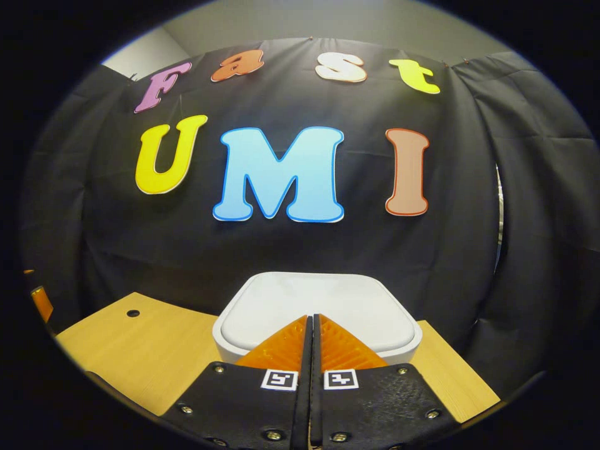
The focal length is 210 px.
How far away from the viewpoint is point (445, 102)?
46.0 cm

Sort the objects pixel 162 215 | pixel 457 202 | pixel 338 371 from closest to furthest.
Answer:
pixel 338 371, pixel 457 202, pixel 162 215

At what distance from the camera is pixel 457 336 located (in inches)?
17.68

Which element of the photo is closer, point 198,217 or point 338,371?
point 338,371

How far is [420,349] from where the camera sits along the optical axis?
1.149 ft

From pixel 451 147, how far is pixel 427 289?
557 millimetres

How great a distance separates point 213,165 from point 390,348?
612 millimetres

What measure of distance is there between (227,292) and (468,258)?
779 millimetres

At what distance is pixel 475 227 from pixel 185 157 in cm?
94.5

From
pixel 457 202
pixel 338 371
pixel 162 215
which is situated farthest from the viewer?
pixel 162 215

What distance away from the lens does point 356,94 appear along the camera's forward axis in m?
0.49

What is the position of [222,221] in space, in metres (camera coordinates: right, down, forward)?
(-0.220, -0.012, 0.542)

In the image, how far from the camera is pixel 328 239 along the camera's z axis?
54.0cm

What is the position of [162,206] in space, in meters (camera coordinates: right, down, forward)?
(-0.458, -0.072, 0.551)

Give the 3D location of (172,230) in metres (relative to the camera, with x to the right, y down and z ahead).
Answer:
(-0.415, 0.016, 0.558)

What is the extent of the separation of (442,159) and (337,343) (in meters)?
0.68

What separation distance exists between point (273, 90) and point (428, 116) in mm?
527

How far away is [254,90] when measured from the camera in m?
0.51

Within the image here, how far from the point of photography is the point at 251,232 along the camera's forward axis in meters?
0.54

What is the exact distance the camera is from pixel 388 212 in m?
0.53

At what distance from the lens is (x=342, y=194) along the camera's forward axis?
518 mm

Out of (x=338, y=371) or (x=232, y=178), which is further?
(x=232, y=178)
